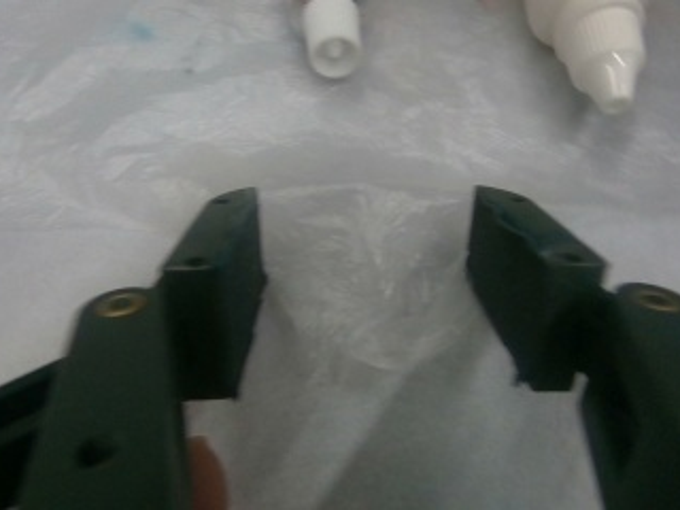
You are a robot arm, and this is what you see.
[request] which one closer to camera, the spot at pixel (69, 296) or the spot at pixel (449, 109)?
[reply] The spot at pixel (69, 296)
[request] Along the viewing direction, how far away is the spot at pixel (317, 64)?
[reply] 11.9 cm
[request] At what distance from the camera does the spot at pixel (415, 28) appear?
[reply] 13.6 cm
